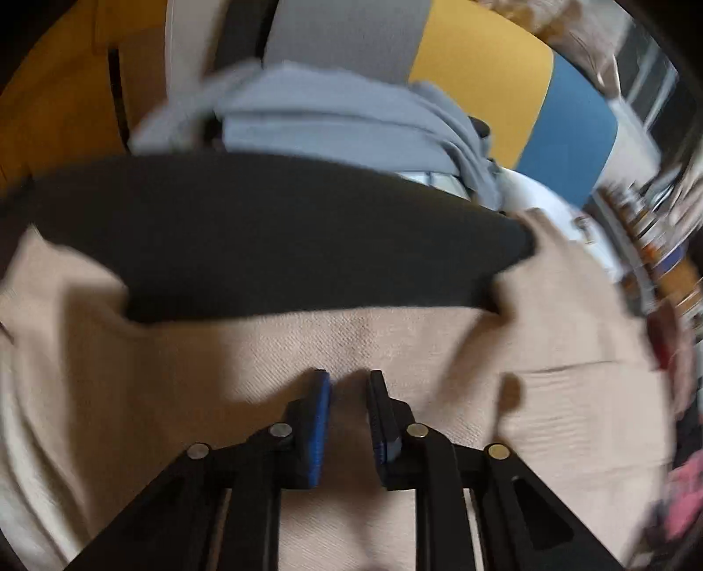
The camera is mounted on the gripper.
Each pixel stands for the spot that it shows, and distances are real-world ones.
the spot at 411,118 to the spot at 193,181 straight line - 40.7 cm.
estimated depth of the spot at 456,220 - 21.4 cm.
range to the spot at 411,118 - 39.8 cm.
